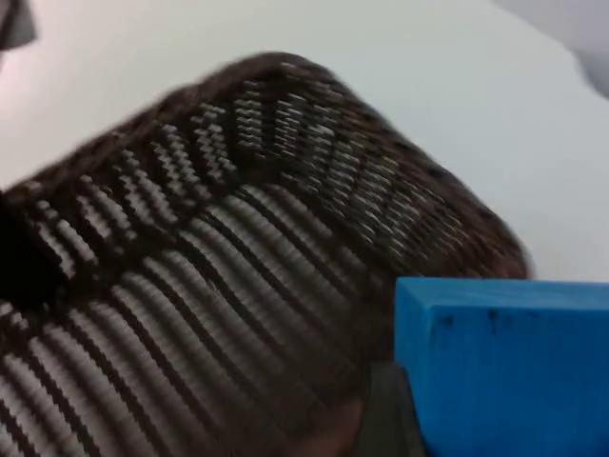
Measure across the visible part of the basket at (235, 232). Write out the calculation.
True size ≈ 24.7 cm
Edges: (128, 122), (308, 430)
Size in the image = sqrt((308 - 128)^2 + (430 - 122)^2) = 357 px
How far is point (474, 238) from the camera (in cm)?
38.0
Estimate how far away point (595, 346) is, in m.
0.09
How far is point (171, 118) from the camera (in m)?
0.42
